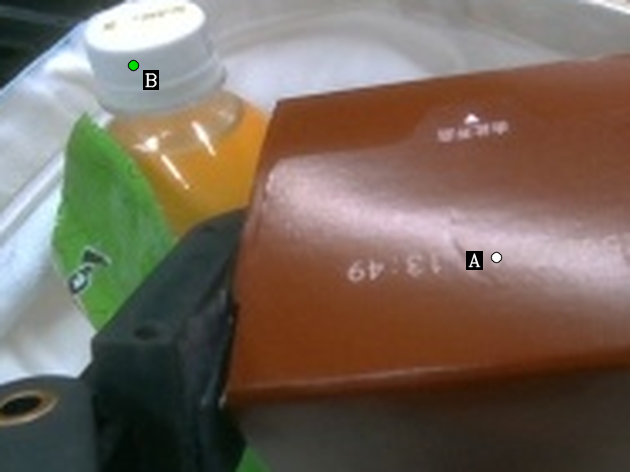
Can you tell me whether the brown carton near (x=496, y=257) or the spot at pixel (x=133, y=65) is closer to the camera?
the brown carton near (x=496, y=257)
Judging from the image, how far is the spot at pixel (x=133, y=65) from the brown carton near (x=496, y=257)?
12.8 cm
